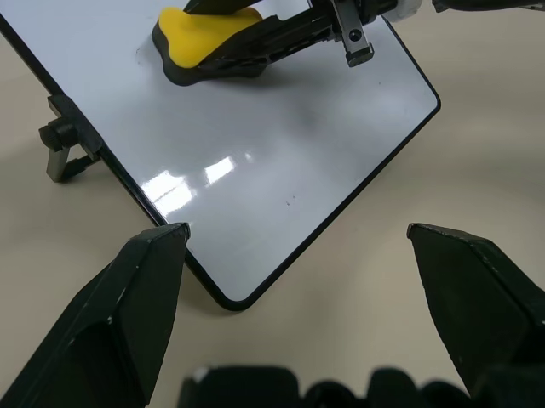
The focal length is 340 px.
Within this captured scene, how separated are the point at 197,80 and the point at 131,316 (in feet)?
0.52

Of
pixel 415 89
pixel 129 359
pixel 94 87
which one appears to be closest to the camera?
pixel 129 359

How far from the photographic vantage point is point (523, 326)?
0.06 m

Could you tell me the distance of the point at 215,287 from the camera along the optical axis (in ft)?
0.54

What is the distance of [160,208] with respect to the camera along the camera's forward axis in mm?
164

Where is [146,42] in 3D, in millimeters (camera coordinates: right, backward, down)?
(-69, -183, -90)

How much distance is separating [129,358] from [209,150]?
136mm

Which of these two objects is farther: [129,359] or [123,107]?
[123,107]

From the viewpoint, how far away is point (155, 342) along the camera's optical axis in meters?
0.07

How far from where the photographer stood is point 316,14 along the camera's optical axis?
0.18m

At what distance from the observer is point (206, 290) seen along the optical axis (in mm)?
180

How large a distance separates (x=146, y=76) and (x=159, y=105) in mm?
18

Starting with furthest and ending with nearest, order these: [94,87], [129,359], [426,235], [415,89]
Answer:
1. [415,89]
2. [94,87]
3. [426,235]
4. [129,359]

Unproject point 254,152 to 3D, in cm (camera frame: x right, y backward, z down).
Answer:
(-1.1, -19.7, -3.1)

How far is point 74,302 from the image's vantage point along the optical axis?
0.06 meters

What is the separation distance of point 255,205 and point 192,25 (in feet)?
0.34

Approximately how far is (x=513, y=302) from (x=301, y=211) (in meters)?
0.14

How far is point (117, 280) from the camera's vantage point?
65 mm

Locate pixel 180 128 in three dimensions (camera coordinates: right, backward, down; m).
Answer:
(-0.050, -0.180, -0.041)

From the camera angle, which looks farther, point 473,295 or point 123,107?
point 123,107

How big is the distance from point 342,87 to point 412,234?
165 millimetres

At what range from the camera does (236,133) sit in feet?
0.64

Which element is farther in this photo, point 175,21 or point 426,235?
point 175,21
